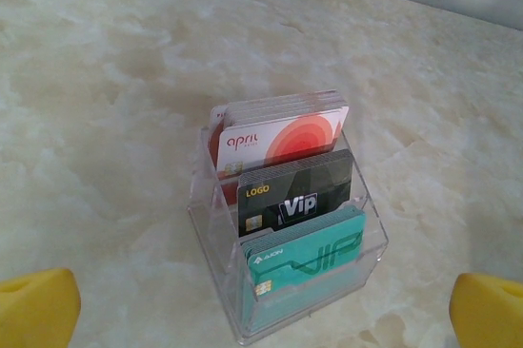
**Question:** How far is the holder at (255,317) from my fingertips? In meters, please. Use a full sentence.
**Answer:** The holder at (255,317) lies roughly 0.132 m from the fingertips.

